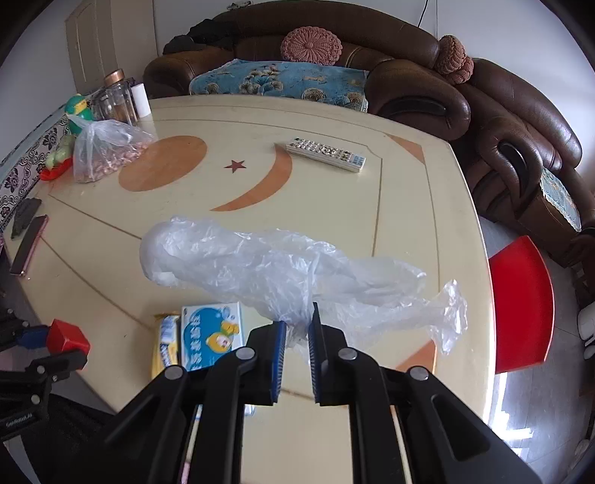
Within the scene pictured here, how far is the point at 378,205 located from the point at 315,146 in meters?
0.16

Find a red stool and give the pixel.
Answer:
[521,302]

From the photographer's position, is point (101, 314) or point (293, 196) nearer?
point (101, 314)

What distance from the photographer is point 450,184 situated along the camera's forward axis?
0.40m

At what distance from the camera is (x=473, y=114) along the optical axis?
0.78 m

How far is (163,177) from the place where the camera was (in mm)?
363

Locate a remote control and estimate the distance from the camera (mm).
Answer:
(325, 154), 381 mm

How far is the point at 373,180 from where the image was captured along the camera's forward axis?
378mm

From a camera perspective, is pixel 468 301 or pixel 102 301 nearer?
pixel 102 301

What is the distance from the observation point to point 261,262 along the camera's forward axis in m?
0.11

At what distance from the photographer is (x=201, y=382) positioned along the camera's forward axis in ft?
0.21

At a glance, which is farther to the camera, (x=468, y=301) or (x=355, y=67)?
(x=355, y=67)

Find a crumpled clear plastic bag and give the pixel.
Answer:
(269, 268)

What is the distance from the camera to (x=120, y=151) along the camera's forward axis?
368mm

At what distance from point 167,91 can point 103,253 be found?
1.38 meters

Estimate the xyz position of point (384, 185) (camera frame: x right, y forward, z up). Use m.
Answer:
(0.150, 0.372, 0.099)

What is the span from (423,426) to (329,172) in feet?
1.24

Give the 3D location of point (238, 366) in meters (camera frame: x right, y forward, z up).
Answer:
(-0.020, 0.068, -0.041)

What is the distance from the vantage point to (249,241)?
0.12 meters

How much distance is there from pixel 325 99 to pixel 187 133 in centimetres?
65.8
